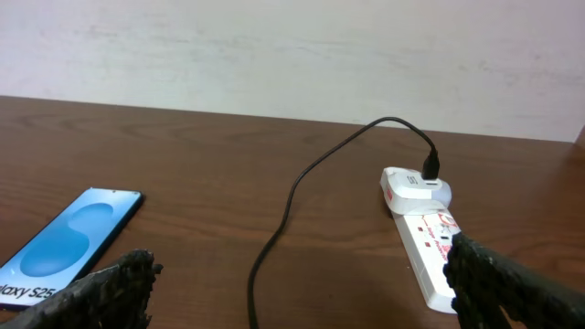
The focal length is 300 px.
**Question:** Which way must the phone at x=58, y=257 move to reach the power strip at x=417, y=196, left or right?
**Answer:** right

**Question:** Along the horizontal axis, does the gripper sit right of the black plug at x=431, y=164? Return a boolean.
**Answer:** False

**Question:** From what you can see on screen, is the black plug at x=431, y=164 up or down from the phone at x=58, y=257?
**Answer:** up

**Question:** Relative to the photo, should the power strip at x=417, y=196 be pushed down or up so it arrives at the phone at x=58, y=257?
**Answer:** down

